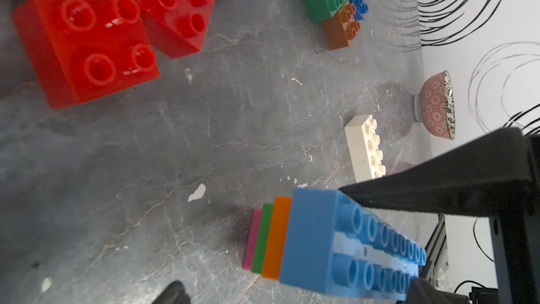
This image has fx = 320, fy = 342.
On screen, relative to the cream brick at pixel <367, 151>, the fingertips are lower.
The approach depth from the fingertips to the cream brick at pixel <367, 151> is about 192 millimetres.
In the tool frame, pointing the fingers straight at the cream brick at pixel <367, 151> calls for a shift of 69 millimetres right and 84 millimetres down.
